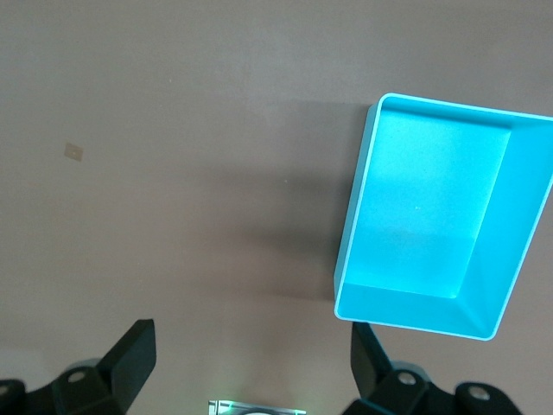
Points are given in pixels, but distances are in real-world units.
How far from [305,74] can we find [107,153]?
34.2cm

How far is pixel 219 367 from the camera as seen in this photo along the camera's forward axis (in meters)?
0.648

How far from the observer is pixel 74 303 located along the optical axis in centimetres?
62.3

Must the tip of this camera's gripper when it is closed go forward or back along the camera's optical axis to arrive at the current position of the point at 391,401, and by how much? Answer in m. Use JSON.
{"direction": "back", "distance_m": 0.069}

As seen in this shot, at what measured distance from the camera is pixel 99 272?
604mm

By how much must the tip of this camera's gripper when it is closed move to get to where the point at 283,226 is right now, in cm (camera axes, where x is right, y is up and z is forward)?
(2.0, 3.1, 40.1)

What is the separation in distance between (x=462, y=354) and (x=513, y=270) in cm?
23.8

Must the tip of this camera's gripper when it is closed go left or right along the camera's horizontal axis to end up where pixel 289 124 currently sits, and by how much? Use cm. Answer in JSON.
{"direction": "right", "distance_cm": 2.7}

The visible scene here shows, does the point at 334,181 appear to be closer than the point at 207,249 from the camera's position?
Yes

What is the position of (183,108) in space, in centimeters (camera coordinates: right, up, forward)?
(-14.8, 15.7, 52.0)

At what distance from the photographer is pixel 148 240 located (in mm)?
583

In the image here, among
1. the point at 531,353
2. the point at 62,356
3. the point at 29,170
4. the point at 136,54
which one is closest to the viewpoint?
the point at 136,54

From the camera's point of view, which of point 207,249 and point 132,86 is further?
point 207,249

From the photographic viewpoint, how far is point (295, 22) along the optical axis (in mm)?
481

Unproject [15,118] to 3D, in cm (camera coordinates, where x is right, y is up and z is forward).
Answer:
(-42.5, 14.7, 53.6)

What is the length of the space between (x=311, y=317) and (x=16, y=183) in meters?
0.563

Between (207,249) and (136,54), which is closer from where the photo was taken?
(136,54)

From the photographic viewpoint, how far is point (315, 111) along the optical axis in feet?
1.683

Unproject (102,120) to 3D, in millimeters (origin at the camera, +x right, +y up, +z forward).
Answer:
(-282, 141, 531)

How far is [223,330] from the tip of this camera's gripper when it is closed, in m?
0.499

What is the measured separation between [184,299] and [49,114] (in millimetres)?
381

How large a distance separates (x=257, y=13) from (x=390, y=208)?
0.361m

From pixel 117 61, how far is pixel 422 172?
0.502m

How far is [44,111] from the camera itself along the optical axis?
20.90 inches

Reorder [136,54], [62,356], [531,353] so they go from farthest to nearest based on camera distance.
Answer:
1. [62,356]
2. [531,353]
3. [136,54]

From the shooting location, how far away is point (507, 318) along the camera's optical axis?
591 mm

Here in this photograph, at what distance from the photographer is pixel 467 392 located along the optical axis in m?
0.096
